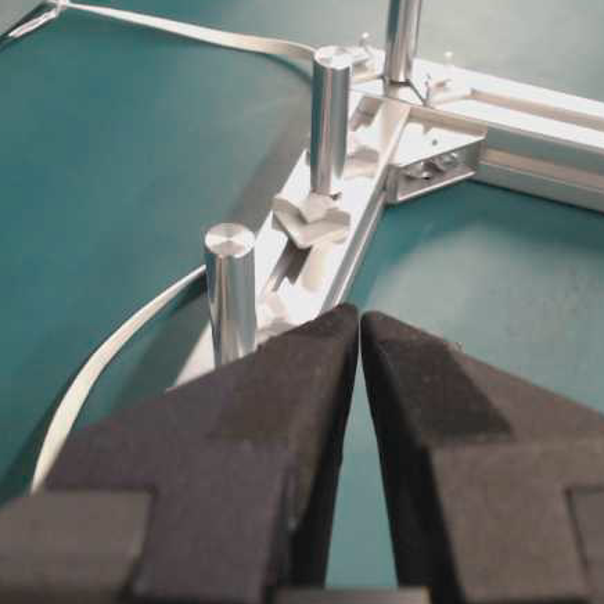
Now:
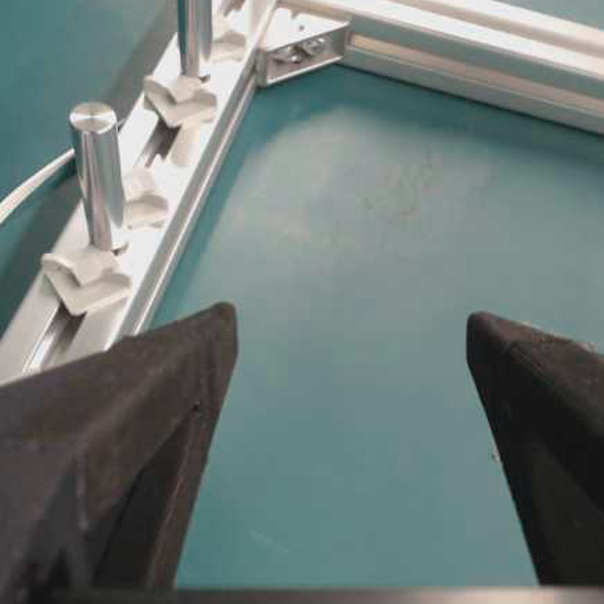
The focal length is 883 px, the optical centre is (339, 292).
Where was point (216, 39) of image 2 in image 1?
[349, 155]
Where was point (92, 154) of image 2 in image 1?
[226, 278]
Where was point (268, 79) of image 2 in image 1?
[398, 197]
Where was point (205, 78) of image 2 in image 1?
[336, 196]
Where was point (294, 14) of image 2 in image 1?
[426, 128]
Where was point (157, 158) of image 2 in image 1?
[285, 282]
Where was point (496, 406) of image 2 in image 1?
on the gripper
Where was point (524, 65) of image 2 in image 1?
out of view
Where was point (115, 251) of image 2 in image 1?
hidden
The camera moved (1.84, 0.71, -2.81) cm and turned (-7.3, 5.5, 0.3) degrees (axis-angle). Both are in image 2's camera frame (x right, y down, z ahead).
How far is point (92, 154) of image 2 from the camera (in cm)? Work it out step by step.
In image 1: (226, 278)
Lens distortion: small
Corrected for the turn = (226, 278) rotated by (7.3, -5.5, -0.3) degrees = (136, 164)
Shift in x = 136 - 92 = 44 px
Pixels from centre = 136 - 339 = -203 px
Depth = (focal length * move right - pixels from centre * move ahead) / shift = (883 * 1.84 - (-203) * (-2.81)) / 44 = (1624.72 - 570.43) / 44 = 1054.29 / 44 = 24.0 cm
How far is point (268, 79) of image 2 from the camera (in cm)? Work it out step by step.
In image 1: (398, 197)
Lens distortion: small
Corrected for the turn = (398, 197) rotated by (7.3, -5.5, -0.3) degrees = (313, 81)
Shift in x = 313 - 268 = 45 px
Pixels from centre = 313 - 339 = -26 px
Depth = (focal length * move right - pixels from centre * move ahead) / shift = (883 * 1.84 - (-26) * (-2.81)) / 45 = (1624.72 - 73.06) / 45 = 1551.66 / 45 = 34.5 cm
